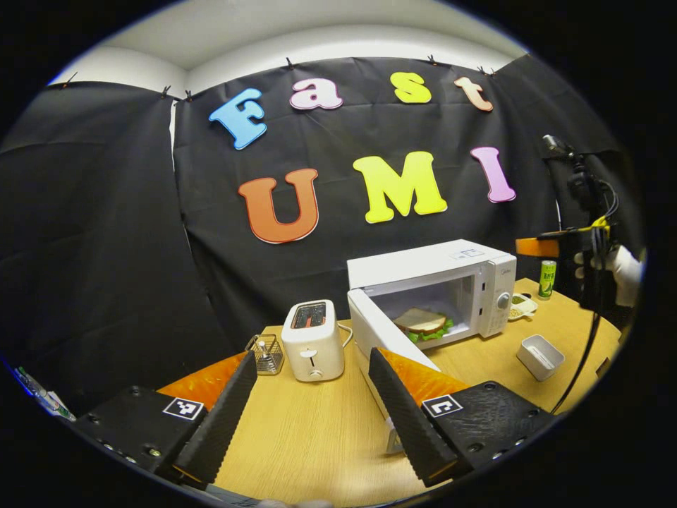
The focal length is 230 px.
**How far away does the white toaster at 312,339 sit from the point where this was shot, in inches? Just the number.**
16.7

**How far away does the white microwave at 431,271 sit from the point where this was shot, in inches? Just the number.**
17.6

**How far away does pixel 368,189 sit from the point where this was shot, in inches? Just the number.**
32.6

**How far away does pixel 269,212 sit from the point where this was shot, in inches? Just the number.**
31.4

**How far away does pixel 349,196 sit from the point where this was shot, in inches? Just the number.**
32.5

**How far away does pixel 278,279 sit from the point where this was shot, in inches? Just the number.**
32.4

